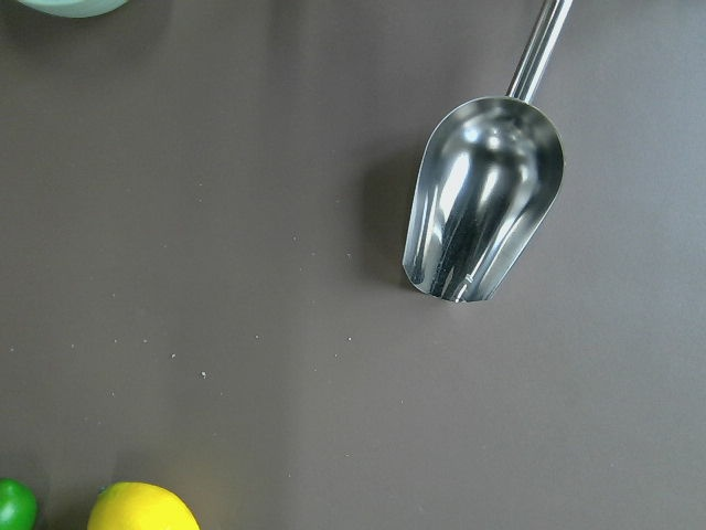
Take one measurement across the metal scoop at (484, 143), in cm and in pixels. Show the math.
True size: about 9.0 cm
Endpoints: (435, 129), (563, 165)
Size in pixels = sqrt((563 - 435)^2 + (165 - 129)^2) = 133 px
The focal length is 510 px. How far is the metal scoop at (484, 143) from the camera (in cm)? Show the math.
Distance = focal length * true size / size in pixels = 510 * 9.0 / 133 = 34.5 cm
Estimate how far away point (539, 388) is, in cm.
38.5
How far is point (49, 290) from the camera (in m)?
0.39
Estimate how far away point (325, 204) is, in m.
0.39
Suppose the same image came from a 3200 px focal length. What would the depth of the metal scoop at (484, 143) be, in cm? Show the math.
Distance = focal length * true size / size in pixels = 3200 * 9.0 / 133 = 216.5 cm
